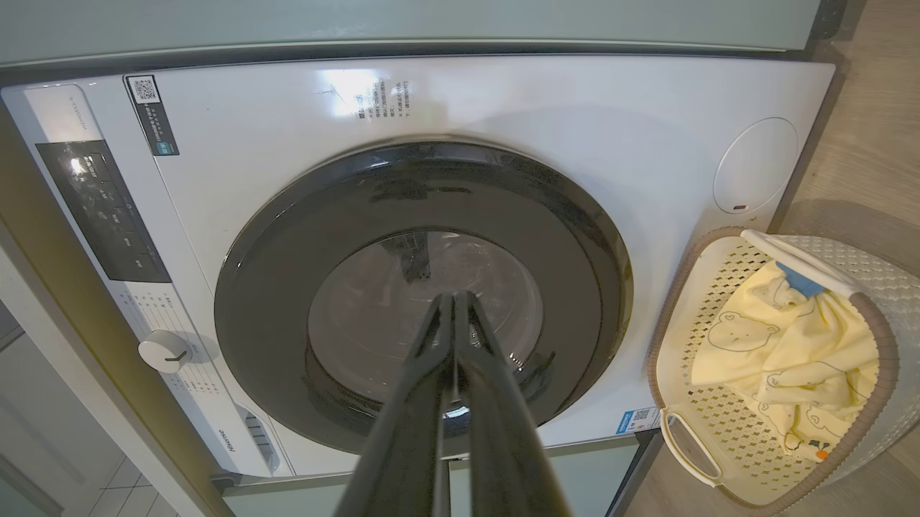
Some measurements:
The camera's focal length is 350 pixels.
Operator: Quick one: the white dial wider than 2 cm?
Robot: yep
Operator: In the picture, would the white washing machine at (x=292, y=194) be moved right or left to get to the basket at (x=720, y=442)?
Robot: right
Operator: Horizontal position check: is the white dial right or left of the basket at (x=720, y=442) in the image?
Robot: left
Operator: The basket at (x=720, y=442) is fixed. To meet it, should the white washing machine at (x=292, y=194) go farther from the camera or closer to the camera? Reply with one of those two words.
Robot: farther
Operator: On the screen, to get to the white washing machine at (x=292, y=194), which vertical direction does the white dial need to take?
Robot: up
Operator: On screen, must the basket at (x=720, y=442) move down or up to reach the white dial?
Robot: up
